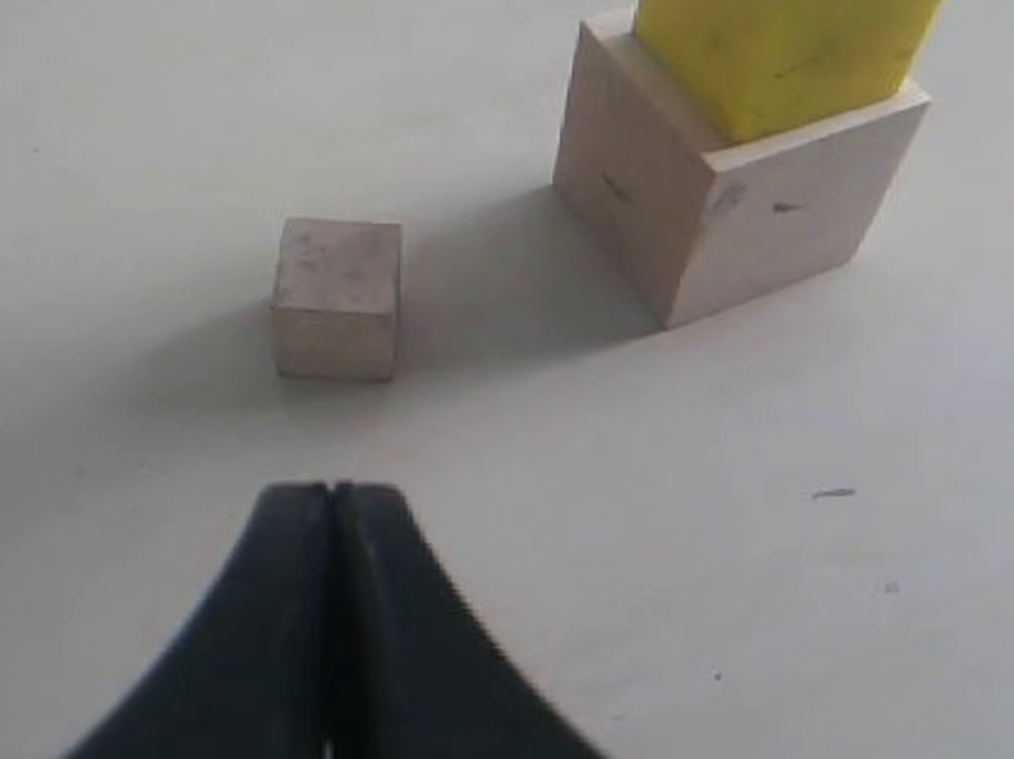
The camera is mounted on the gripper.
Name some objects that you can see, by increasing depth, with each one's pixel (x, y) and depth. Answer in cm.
- small beige cube: [700, 224]; 38.1 cm
- small beige cube: [337, 283]; 39.0 cm

